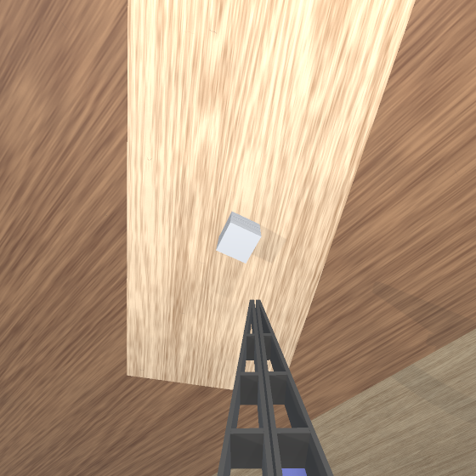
In the wrist view, the vertical jog that puts the tool tip in line with the surface at 48,345 is 18.5 centimeters down.
To grasp the surface at 48,345, the jaws have to slide left.
The remaining forward travel before the fingers are even with the surface at 48,345 is 16.1 centimeters.
The distance from the fingertips to the block is 11.8 centimeters.
In gripper coordinates, the offset from the fingertips to the surface at 145,23 is 8.4 centimeters to the left, 17.0 centimeters up and 15.0 centimeters forward.
